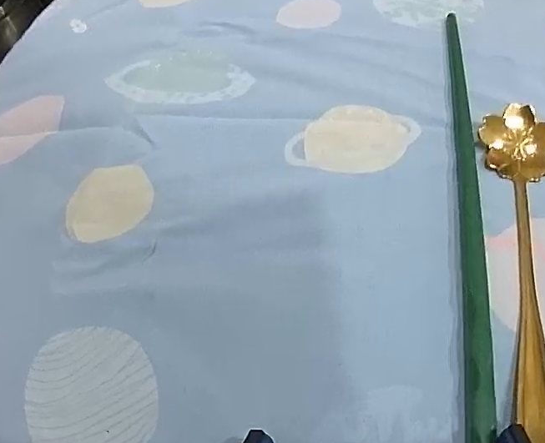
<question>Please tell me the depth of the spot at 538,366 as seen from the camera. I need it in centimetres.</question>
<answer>11.7 cm.</answer>
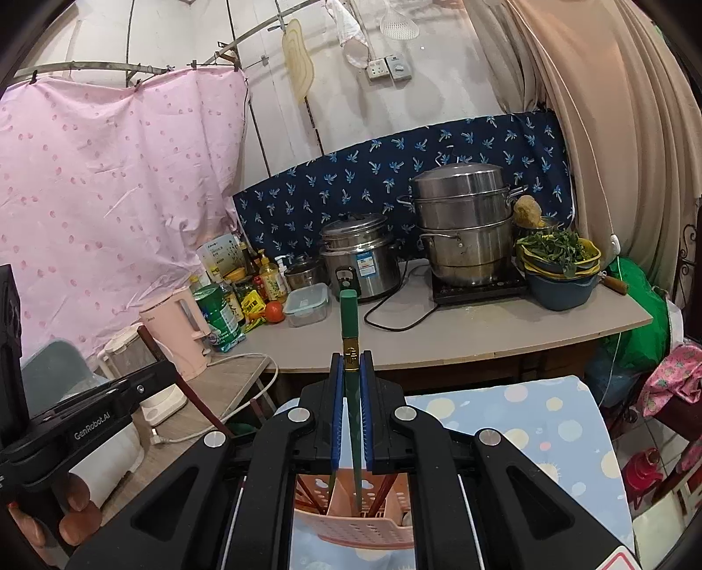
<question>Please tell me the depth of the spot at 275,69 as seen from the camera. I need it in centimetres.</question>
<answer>91.2 cm.</answer>
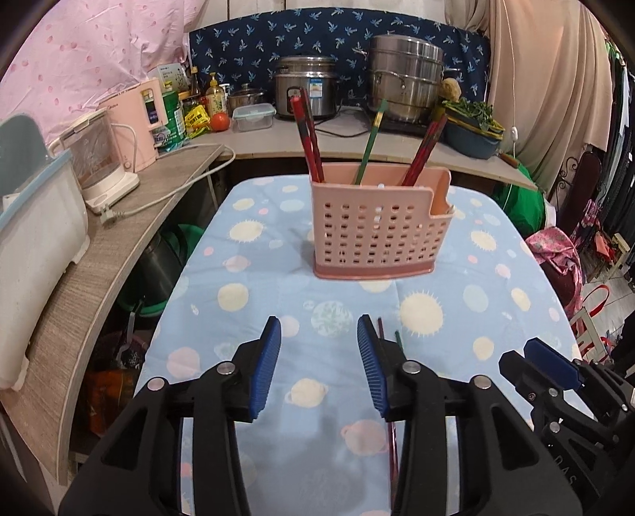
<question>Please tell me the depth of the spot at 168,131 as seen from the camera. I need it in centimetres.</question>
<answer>59.9 cm.</answer>
